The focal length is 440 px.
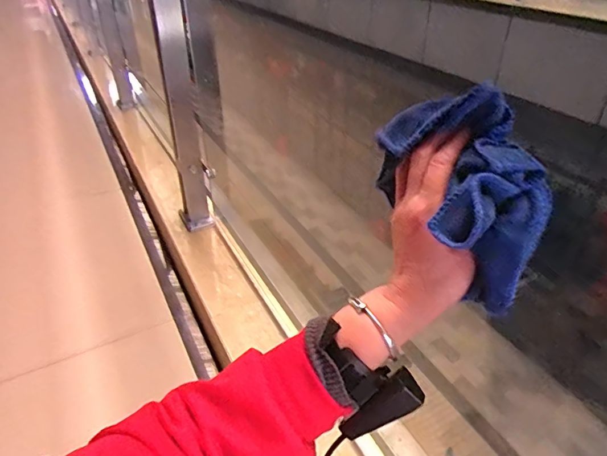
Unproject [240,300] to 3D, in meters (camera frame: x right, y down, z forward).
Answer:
(-0.148, 0.168, 1.020)

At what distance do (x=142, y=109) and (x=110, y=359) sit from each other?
1.359 m

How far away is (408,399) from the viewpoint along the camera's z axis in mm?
353

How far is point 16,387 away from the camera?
1002 mm

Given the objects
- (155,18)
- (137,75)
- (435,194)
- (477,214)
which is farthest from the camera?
(137,75)

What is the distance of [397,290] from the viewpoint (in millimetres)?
337

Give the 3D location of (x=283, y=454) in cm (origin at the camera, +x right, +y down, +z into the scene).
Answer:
(-1.5, 16.7, 32.4)

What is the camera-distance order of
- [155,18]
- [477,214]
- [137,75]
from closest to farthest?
[477,214] → [155,18] → [137,75]

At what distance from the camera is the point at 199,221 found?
1256mm

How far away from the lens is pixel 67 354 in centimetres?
104.4

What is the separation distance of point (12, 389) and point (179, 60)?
935 mm

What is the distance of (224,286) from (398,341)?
778mm

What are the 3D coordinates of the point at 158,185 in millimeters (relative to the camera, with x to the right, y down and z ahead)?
(-460, -135, 1392)

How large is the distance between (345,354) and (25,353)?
40.08 inches

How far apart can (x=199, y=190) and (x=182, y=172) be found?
66mm

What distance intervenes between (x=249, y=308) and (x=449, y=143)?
769 mm

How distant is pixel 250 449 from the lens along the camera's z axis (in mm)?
315

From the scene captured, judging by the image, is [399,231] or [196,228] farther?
[196,228]

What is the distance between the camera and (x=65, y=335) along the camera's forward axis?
1083mm

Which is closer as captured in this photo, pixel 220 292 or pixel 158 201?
pixel 220 292

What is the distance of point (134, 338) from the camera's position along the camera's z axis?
111.5cm

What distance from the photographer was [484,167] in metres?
0.297

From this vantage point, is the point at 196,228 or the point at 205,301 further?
the point at 196,228
